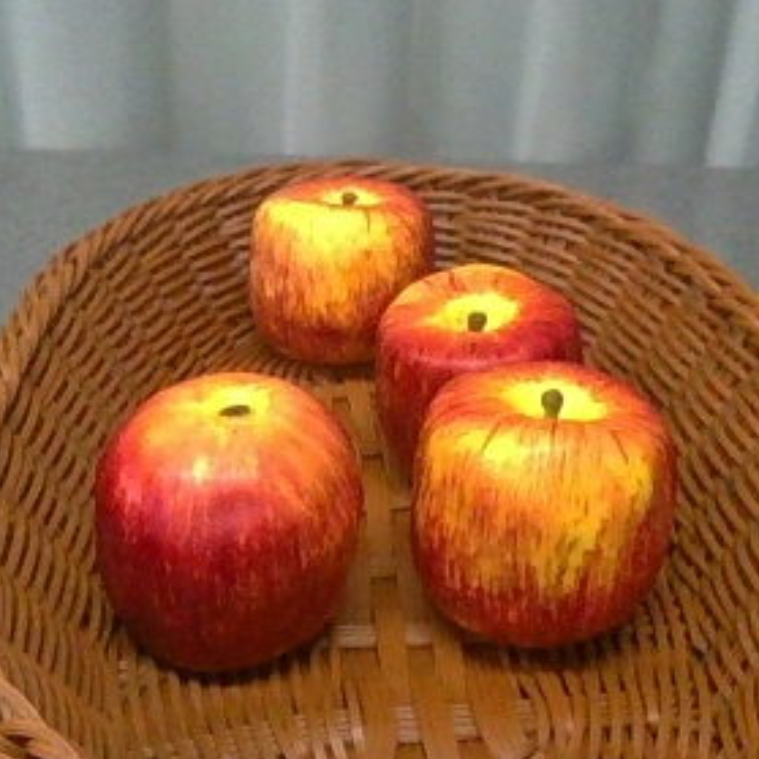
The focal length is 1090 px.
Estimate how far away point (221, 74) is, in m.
0.687
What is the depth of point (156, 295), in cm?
40.9
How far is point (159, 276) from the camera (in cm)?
41.3
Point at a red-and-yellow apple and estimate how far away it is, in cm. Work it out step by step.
Location: (229, 499)
Edge pixels: (229, 374), (229, 667)
Apparent span = 667 - 374 = 293 px
True span ≈ 7.4 cm
Distance from the camera = focal length × true span / apparent span = 1090 × 7.4 / 293 = 27.5 cm
